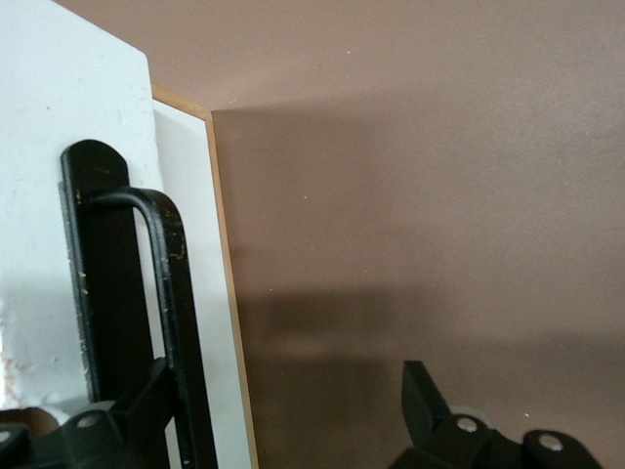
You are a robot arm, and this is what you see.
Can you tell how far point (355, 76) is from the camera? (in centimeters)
26.8 cm

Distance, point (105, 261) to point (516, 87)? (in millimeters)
248 mm

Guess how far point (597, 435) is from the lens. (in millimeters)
225 mm

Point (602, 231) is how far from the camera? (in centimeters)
22.1 cm

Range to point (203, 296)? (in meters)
0.269 m

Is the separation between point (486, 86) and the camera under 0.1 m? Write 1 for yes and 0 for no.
0

